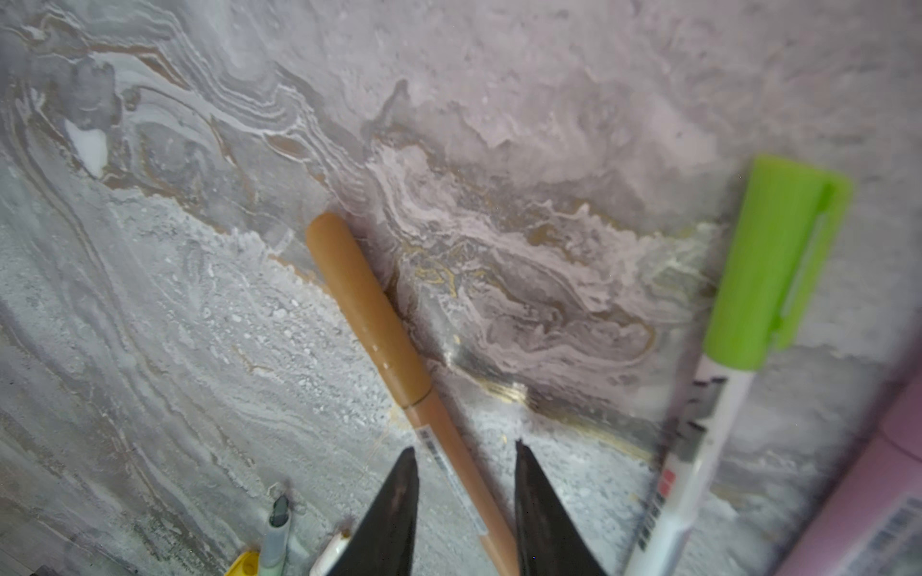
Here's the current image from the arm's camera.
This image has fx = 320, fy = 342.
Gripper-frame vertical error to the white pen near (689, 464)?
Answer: Up by 13 mm
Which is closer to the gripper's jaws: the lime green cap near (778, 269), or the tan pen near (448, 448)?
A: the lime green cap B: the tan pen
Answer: B
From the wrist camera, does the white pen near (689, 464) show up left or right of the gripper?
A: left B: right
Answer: B
